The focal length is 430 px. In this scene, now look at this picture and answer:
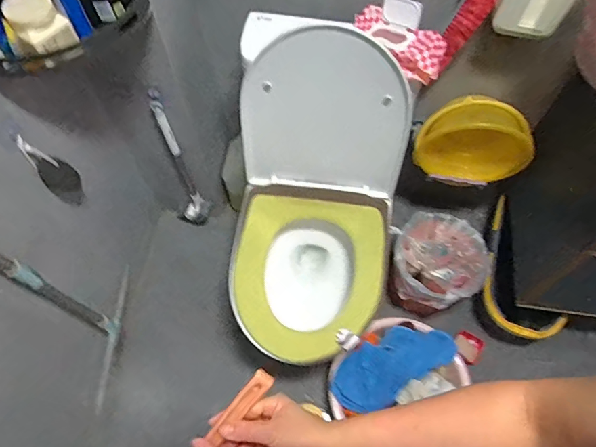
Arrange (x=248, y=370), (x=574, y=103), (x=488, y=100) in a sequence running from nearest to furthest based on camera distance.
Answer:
(x=574, y=103) < (x=488, y=100) < (x=248, y=370)

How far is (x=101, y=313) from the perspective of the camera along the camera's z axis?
1.061 metres

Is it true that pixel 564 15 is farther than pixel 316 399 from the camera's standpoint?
No

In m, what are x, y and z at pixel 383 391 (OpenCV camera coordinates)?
(0.227, 0.442, 1.126)

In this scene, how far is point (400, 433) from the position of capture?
16.64 inches

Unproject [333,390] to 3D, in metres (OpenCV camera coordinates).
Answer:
(0.096, 0.447, 1.154)

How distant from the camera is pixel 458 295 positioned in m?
1.114

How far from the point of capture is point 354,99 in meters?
0.922

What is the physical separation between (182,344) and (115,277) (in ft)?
0.993

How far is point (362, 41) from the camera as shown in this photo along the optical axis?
0.787 m

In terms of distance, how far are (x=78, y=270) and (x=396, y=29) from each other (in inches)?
33.90

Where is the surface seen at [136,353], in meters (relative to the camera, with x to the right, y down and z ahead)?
(-0.471, 0.380, 1.307)

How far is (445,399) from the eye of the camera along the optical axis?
41.8cm

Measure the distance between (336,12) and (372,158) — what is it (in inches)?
13.35

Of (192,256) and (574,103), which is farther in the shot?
(192,256)

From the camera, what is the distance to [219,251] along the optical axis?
1442 millimetres

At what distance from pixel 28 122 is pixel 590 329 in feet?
5.357

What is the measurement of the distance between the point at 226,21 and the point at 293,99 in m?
0.280

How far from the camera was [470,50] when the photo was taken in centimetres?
103.7

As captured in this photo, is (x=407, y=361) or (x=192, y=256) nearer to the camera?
(x=407, y=361)

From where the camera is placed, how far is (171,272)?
1327mm

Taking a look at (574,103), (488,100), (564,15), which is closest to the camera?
(564,15)

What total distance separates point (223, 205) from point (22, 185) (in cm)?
64.7
